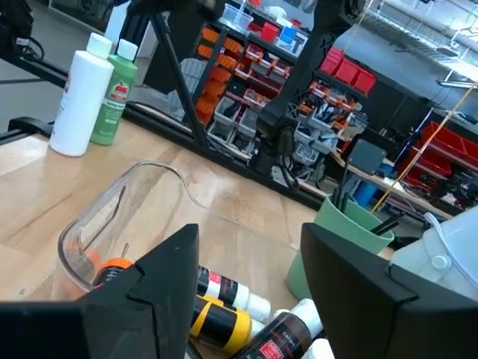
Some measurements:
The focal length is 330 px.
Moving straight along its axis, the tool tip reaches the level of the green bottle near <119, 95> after 40.8 cm.
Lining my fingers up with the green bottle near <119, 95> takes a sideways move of 16.0 cm left.
